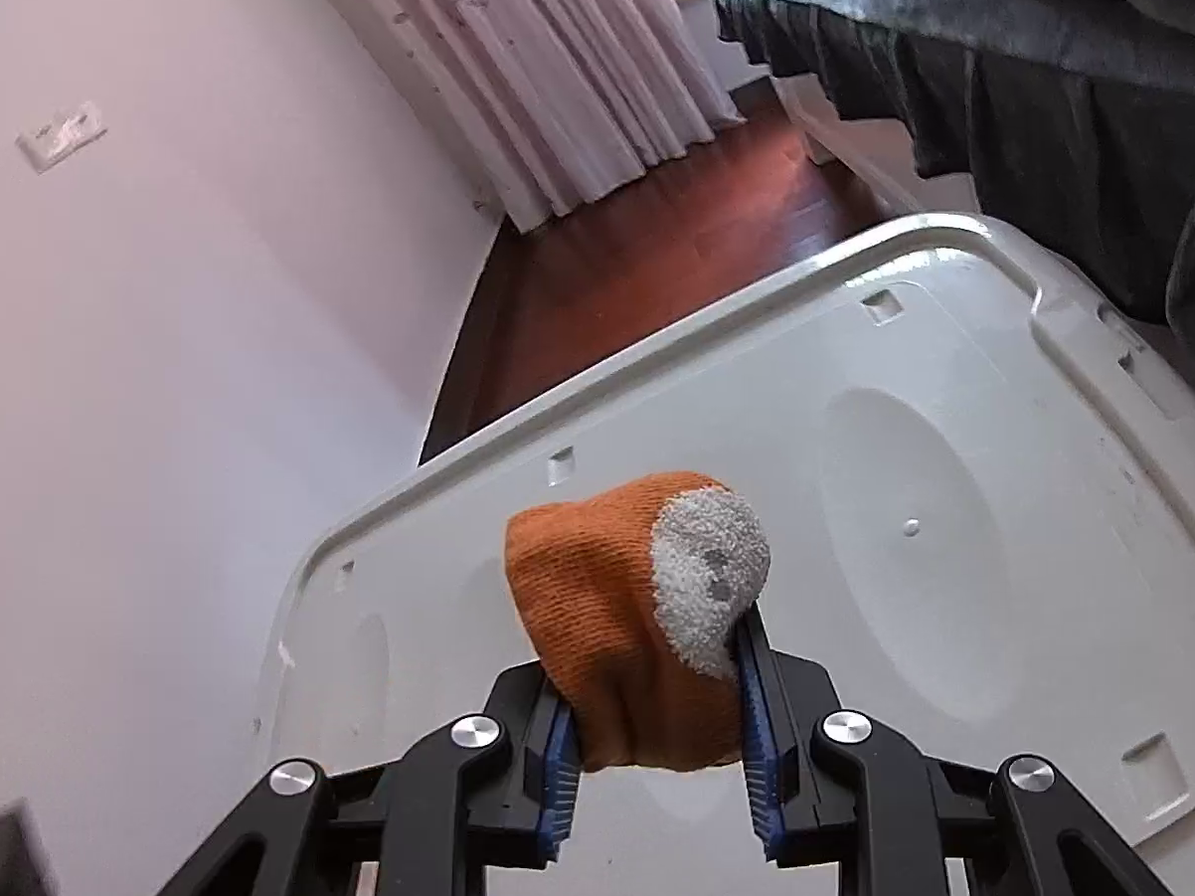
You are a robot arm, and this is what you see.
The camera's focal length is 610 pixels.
(1) Jaw opening for the orange knitted sock? (in metres)
Solution: 0.037 m
(2) depth of the orange knitted sock
(in metres)
Solution: 0.097 m
(3) How far does the orange knitted sock extend at its longest? (in metres)
Solution: 0.054 m
(4) How far off is the orange knitted sock at pixel (x=633, y=584) from the lid at pixel (x=1019, y=539)? (in metres)
Solution: 0.192 m
